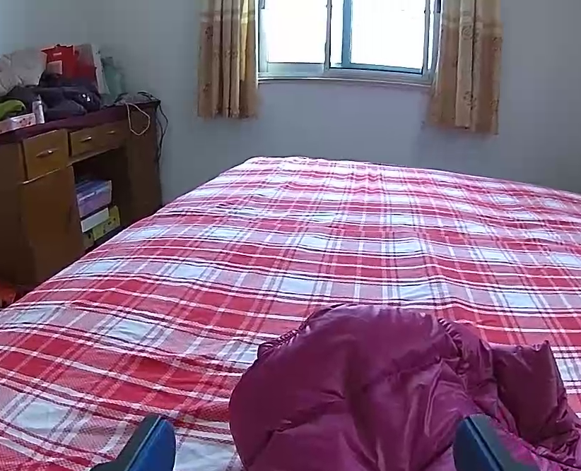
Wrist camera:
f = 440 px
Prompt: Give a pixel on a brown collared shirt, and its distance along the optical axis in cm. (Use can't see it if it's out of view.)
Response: can't see it

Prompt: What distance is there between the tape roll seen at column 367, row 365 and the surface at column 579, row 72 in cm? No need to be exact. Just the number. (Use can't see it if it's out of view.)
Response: can't see it

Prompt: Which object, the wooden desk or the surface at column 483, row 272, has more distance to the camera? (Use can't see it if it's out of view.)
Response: wooden desk

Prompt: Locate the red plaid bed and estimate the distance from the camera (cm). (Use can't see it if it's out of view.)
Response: column 379, row 242, 73 cm

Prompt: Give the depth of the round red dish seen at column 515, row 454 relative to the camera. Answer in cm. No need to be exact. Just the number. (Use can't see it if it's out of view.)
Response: can't see it

